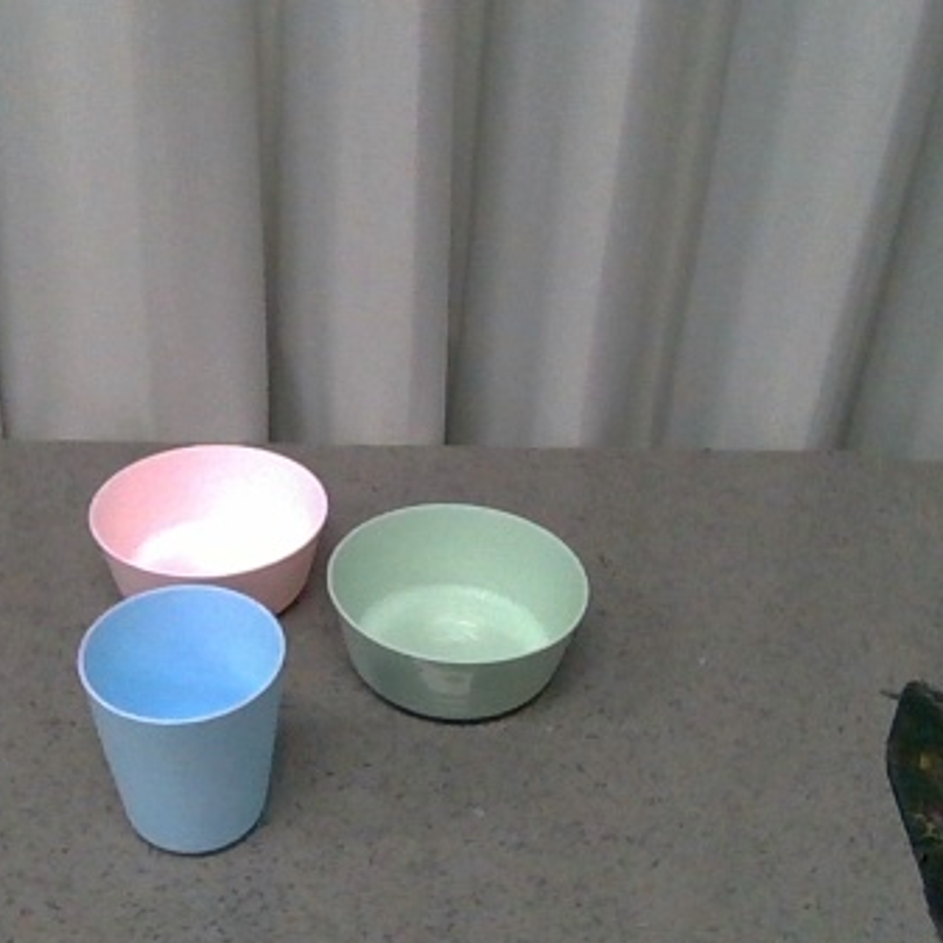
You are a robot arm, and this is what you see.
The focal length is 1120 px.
If the robot picked up the pink bowl near column 225, row 516, would it need to carry it left or right to reach the green bowl near column 463, row 600? right
Can you tell me if the green bowl near column 463, row 600 is too wide for a gripper that opens to 20cm? no
